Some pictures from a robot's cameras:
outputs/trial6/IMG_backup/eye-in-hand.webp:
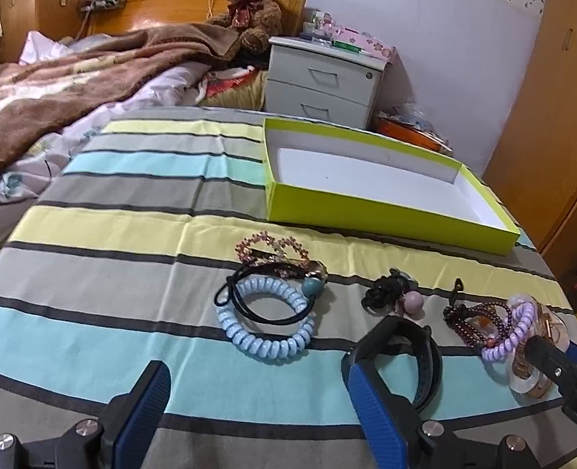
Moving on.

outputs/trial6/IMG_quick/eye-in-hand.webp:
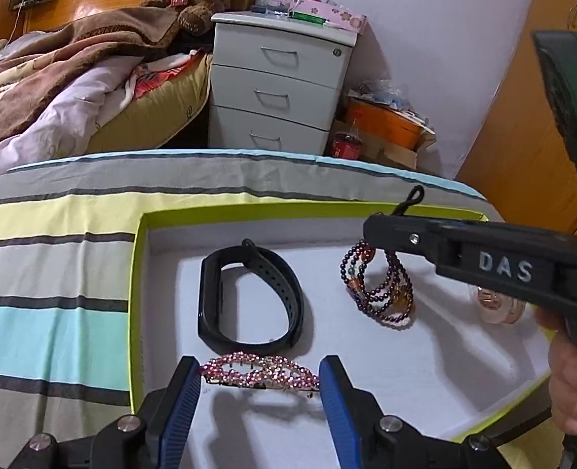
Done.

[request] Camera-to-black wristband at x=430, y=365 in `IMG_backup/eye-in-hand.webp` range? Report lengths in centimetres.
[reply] 15.2
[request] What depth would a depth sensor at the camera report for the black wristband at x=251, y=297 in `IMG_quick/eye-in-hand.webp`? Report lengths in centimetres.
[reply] 16.9
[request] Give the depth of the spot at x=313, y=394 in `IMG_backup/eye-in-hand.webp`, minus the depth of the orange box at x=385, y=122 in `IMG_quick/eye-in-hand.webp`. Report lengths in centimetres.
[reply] -91.5
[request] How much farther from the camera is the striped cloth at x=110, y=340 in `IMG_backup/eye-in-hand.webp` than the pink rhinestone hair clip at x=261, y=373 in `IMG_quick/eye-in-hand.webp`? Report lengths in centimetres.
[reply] 2.4
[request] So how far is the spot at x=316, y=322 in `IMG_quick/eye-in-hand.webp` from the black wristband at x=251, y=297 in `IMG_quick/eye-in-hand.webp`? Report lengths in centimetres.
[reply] 3.9
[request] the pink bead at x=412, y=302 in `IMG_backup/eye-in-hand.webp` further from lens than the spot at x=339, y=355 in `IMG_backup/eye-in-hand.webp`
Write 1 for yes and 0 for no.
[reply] 1
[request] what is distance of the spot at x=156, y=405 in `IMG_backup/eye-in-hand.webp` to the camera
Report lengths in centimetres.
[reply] 8.6
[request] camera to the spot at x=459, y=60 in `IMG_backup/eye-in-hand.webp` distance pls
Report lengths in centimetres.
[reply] 112.1
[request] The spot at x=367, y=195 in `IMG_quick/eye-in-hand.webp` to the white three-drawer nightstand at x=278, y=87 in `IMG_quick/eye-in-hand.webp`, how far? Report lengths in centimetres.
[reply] 70.0
